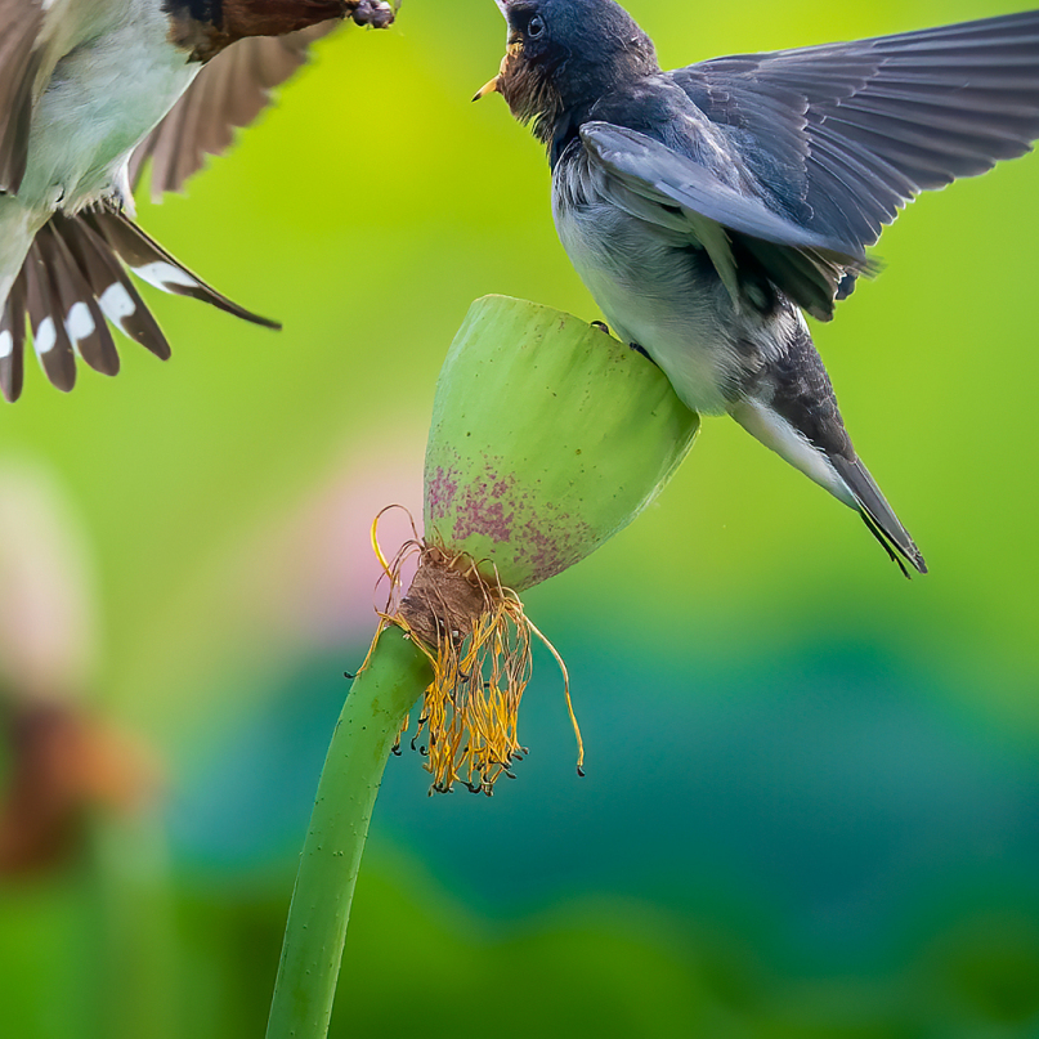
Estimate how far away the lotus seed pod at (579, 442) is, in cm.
575.2
